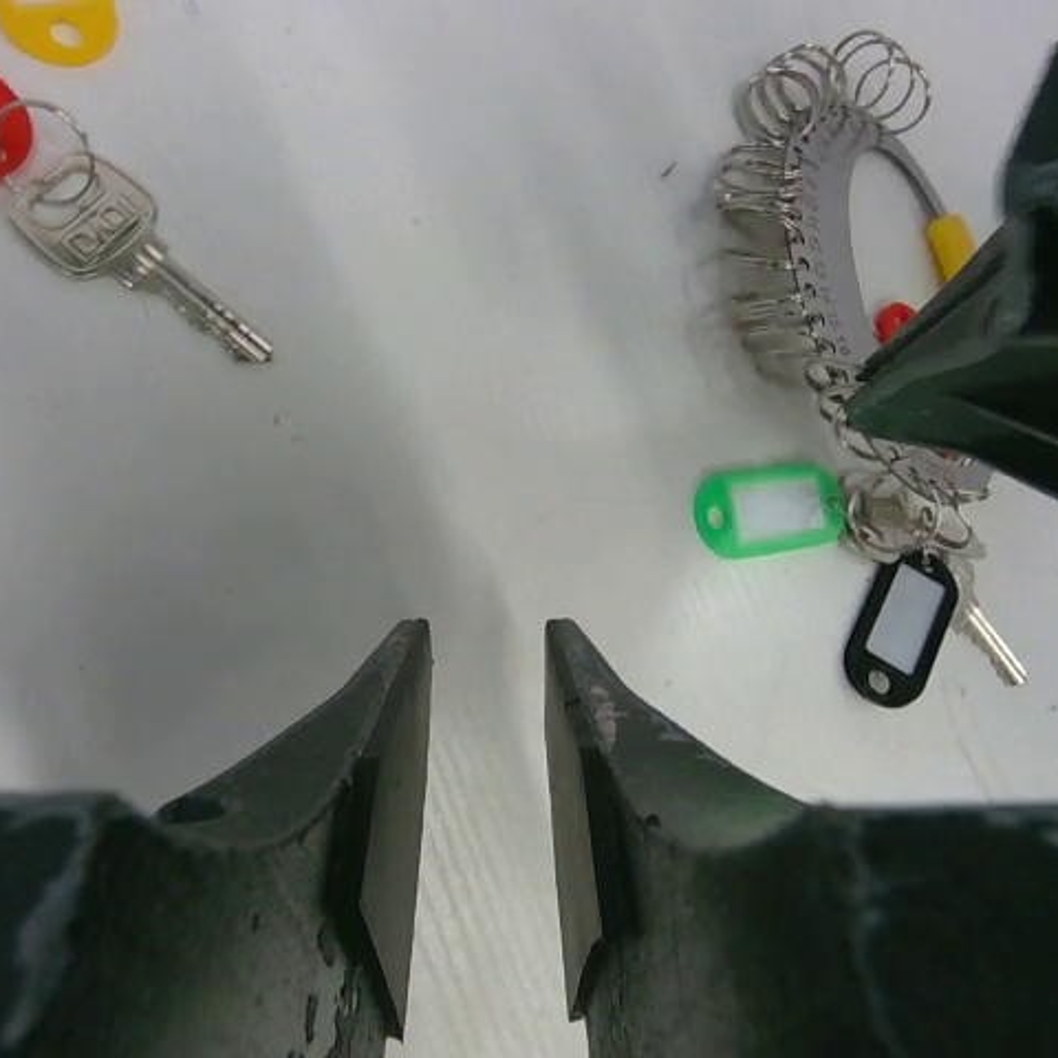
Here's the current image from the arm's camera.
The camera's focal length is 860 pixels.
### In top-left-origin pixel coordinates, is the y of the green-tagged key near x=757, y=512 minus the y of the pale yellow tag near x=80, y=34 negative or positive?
positive

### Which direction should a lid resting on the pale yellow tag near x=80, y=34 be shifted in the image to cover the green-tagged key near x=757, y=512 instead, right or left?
right

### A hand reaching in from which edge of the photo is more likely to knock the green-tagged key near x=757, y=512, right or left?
right

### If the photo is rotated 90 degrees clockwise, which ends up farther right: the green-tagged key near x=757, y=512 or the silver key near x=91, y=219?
the silver key

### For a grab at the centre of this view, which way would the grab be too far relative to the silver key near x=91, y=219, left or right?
right

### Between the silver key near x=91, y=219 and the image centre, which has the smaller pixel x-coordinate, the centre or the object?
the object

